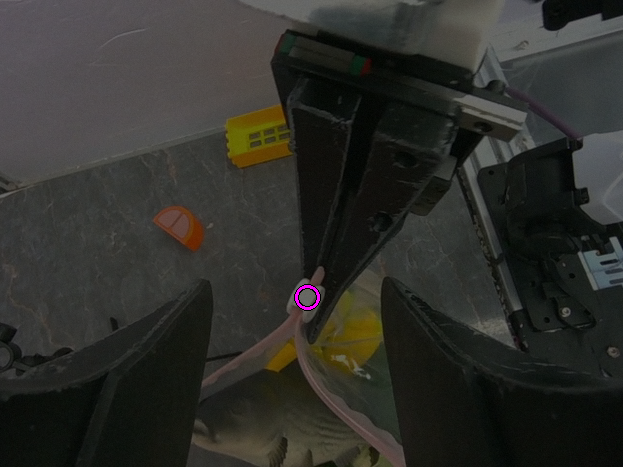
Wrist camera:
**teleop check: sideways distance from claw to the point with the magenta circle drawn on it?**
right by 5 millimeters

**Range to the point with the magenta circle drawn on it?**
~169 millimeters

